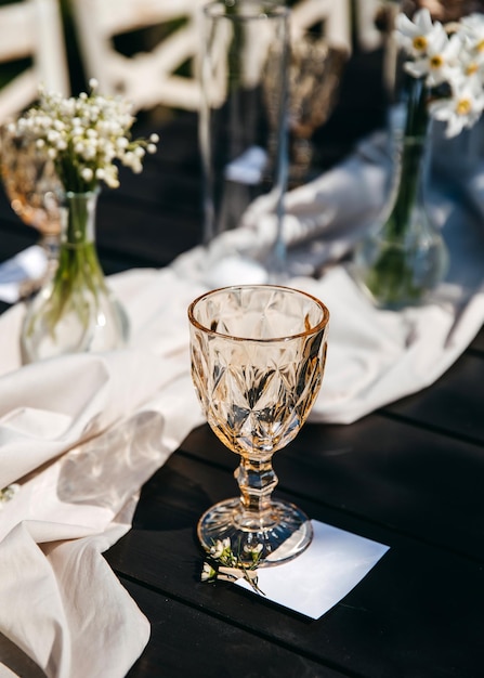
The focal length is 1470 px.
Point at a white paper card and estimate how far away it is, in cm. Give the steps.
Location: (321, 571)
Endpoints: (265, 597), (382, 544)
Apparent size = sqrt((382 - 265)^2 + (597 - 544)^2) = 128 px
Physical size ≈ 7.5 cm
Depth = focal length * physical size / apparent size = 1470 * 7.5 / 128 = 86.1 cm
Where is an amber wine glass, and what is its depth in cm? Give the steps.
Location: (258, 404)
Endpoints: (258, 285), (262, 564)
Apparent size = sqrt((262 - 258)^2 + (564 - 285)^2) = 279 px
Physical size ≈ 16.3 cm
Depth = focal length * physical size / apparent size = 1470 * 16.3 / 279 = 85.9 cm
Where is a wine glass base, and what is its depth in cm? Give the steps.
Location: (257, 530)
Endpoints: (198, 524), (312, 536)
Apparent size = sqrt((312 - 198)^2 + (536 - 524)^2) = 115 px
Physical size ≈ 6.9 cm
Depth = focal length * physical size / apparent size = 1470 * 6.9 / 115 = 88.2 cm
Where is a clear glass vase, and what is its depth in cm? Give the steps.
Location: (404, 225)
Endpoints: (393, 308), (421, 85)
Apparent size = sqrt((421 - 393)^2 + (308 - 85)^2) = 225 px
Physical size ≈ 17.9 cm
Depth = focal length * physical size / apparent size = 1470 * 17.9 / 225 = 116.9 cm
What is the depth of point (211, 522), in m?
0.894
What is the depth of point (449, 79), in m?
1.064
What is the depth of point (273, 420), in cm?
85.1
